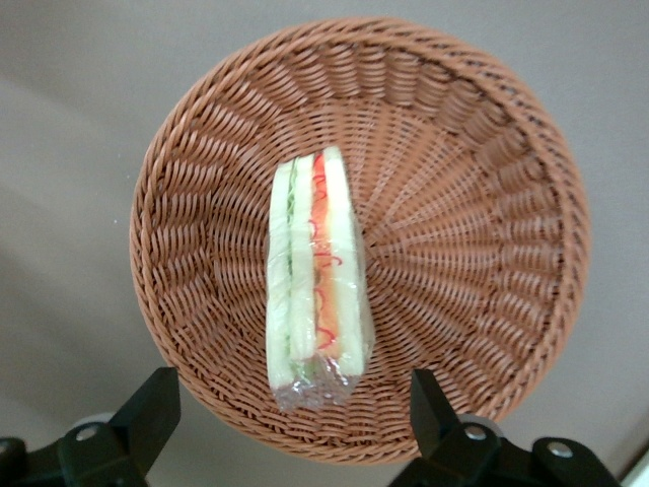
hmm, the basket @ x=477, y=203... left of my hand or right? -> right
In which direction and by how much should the end effector translate sideways to align with the sandwich? [cm] Use signs: + is right. -> +0.6
How far forward until the jaws are level with the basket? [cm] -> 12.6
How far forward is the sandwich, measured from the fingertips along where the gripper points? [cm] -> 5.0
Up or down in my own frame, to aim at the basket? -> up
Using the camera on my hand, how far up or down is the sandwich from where I point? [cm] Use signs: + is down. -> -3.1
